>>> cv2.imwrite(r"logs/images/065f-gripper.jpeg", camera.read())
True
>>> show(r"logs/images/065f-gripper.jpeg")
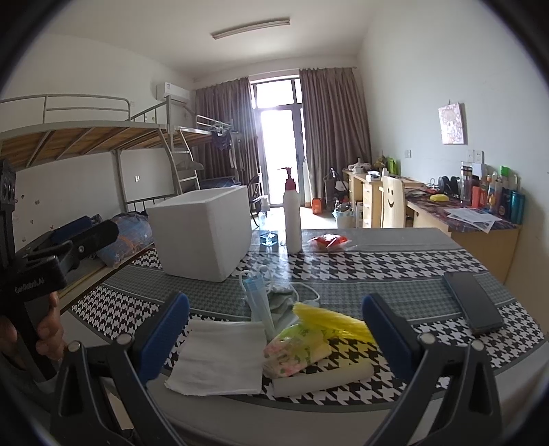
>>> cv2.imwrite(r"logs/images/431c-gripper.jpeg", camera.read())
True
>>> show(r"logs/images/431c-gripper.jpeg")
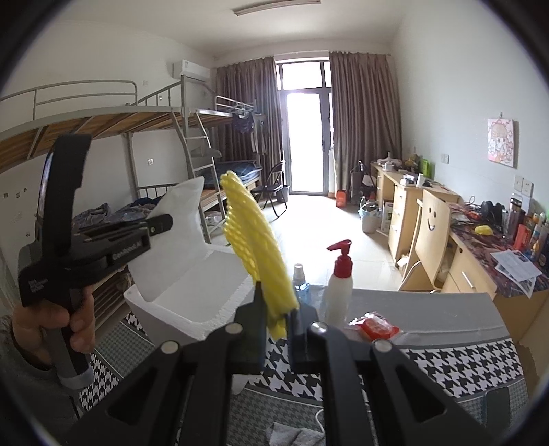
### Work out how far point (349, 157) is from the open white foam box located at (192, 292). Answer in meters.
Around 3.55 m

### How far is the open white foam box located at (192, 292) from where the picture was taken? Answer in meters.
Around 0.36 m

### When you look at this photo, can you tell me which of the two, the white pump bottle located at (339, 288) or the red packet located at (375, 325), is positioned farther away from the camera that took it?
The red packet

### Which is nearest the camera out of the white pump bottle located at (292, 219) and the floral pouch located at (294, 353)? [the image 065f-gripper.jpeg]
The floral pouch

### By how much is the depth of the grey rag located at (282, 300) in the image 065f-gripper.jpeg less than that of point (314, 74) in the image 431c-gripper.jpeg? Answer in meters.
2.68 m

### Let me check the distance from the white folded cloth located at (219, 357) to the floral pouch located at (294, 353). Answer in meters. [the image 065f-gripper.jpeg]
Around 0.10 m

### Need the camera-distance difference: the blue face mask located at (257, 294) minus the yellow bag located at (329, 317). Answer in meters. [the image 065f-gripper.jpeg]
Around 0.03 m

